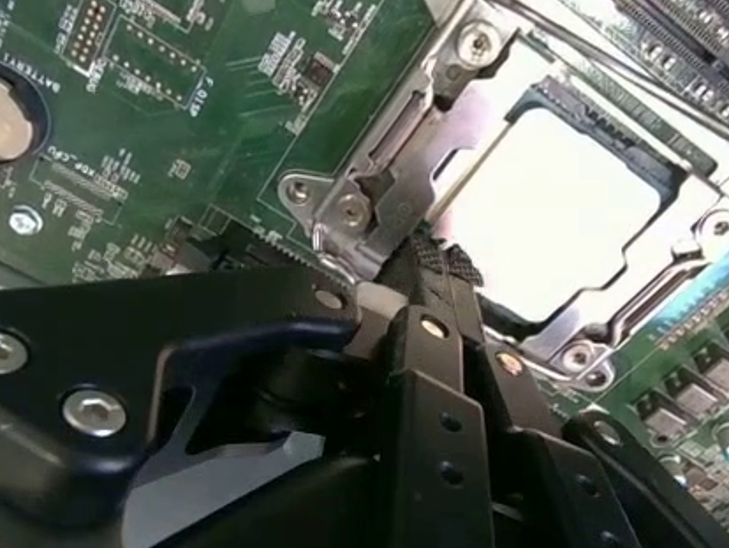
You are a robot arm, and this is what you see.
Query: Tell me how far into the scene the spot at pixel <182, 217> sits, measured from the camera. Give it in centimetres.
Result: 17.2 centimetres
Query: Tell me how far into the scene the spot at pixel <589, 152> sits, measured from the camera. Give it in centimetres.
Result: 14.6 centimetres
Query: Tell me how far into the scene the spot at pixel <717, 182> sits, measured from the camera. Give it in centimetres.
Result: 15.4 centimetres
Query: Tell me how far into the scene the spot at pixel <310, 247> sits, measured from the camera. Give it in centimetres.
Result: 17.3 centimetres
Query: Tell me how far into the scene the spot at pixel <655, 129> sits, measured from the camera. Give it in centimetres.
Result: 14.9 centimetres
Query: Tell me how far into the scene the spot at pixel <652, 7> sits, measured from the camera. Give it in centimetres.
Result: 13.7 centimetres
